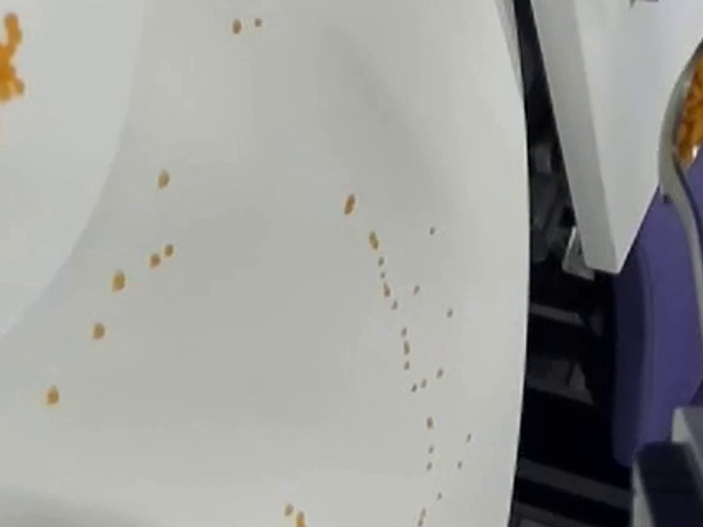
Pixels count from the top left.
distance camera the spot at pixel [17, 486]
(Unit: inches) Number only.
13.5
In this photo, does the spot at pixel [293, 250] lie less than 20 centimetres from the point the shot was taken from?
no
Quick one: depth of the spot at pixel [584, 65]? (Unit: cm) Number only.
60.2
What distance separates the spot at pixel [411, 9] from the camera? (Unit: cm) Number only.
48.4
